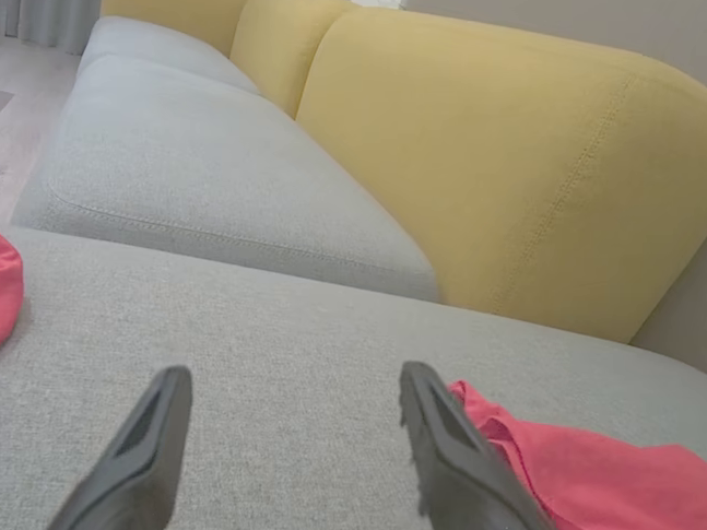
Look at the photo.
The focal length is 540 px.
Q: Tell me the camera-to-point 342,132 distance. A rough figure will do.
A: I'd say 52 inches.
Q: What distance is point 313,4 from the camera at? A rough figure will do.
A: Depth: 70 inches.
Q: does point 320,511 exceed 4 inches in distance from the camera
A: yes
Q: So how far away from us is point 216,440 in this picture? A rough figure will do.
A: Around 10 inches.
